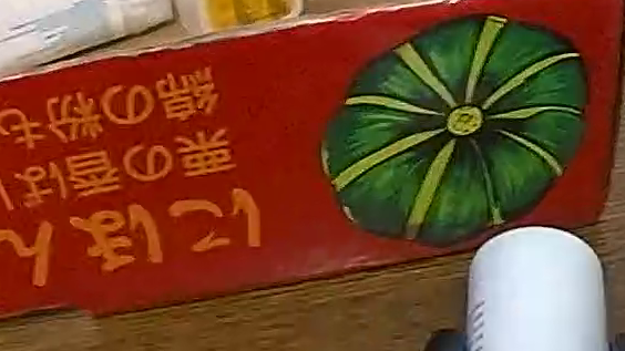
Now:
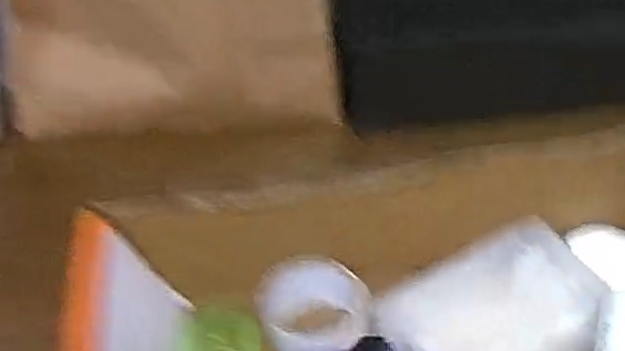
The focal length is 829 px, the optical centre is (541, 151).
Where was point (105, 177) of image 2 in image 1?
out of view
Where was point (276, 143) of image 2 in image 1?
out of view
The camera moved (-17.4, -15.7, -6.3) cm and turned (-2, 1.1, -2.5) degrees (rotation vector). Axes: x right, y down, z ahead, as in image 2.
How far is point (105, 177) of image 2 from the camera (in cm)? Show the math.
In image 1: out of view, so can't triangulate
Estimated depth ≈ 41.7 cm
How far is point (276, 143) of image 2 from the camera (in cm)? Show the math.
In image 1: out of view, so can't triangulate
Estimated depth ≈ 45.4 cm
